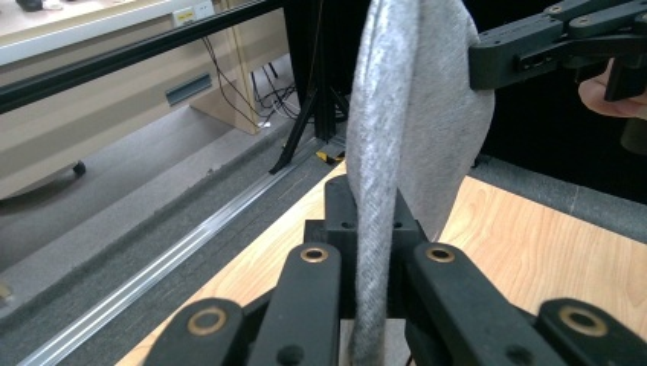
(1) Between point [345, 199] and point [621, 17], which is further from where the shot was taken?
Solution: point [621, 17]
(2) I'd like the distance from the camera to the grey hat seen at [400, 115].
Solution: around 7.8 centimeters
(3) Depth estimate for point [330, 189], please.
Solution: around 10.5 centimeters
(4) What's the depth to point [37, 99]?
Solution: around 70.0 centimeters
(5) closer one? point [537, 194] / point [360, 215]
Solution: point [360, 215]
(6) Can you estimate how far the grey hat seen at [400, 115] is from point [360, 215]?
Solution: around 2.6 centimeters
(7) What's the camera's distance to point [429, 261]?
Solution: around 6.9 centimeters
